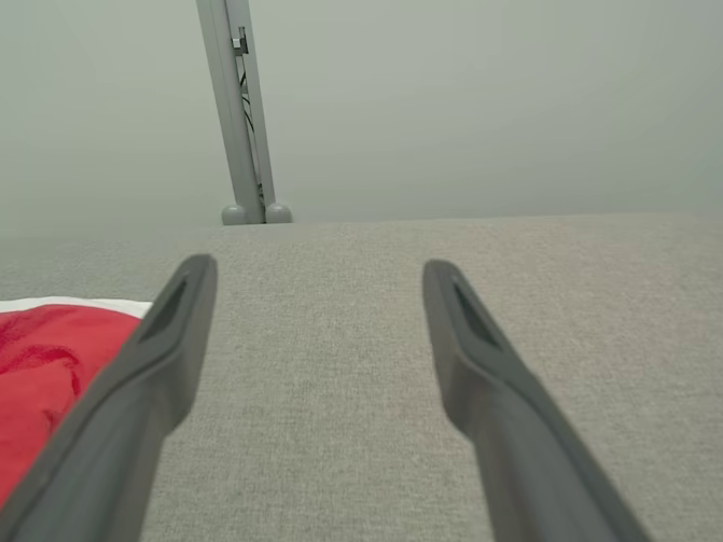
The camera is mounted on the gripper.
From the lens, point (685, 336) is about 33 centimeters away.
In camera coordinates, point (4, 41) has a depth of 66 centimeters.
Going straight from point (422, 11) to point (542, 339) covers 46 centimeters.
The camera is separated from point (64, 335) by 29 centimeters.
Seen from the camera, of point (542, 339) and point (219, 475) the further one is point (542, 339).
